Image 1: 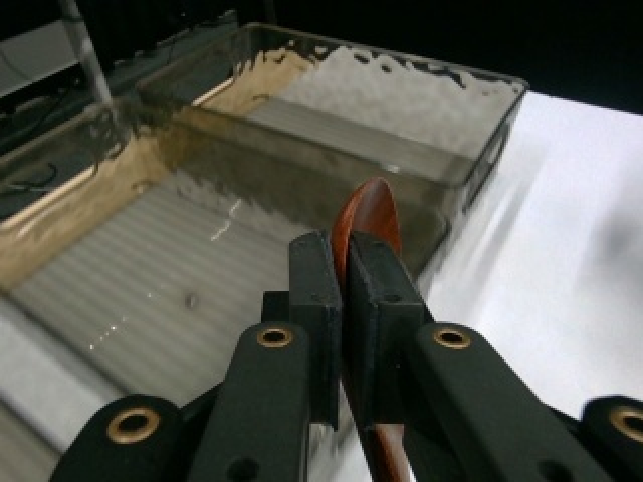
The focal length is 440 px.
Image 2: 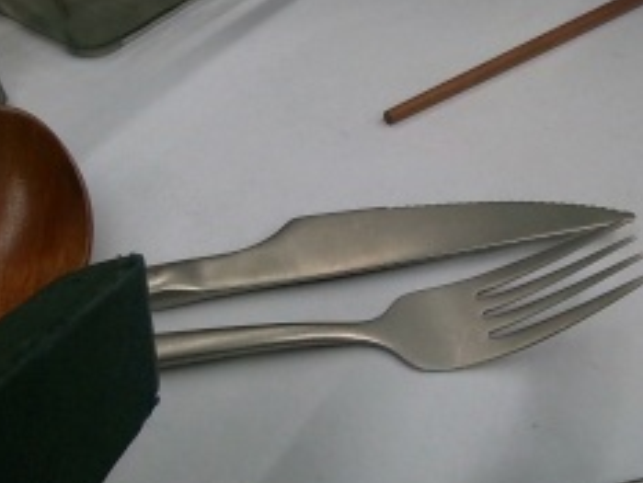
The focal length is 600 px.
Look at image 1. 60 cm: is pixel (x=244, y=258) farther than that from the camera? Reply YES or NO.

NO

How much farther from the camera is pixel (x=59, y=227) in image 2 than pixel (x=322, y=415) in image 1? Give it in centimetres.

7 cm

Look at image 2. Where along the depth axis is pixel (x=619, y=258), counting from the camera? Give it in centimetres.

approximately 16 cm

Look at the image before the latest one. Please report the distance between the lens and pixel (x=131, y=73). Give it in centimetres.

approximately 194 cm

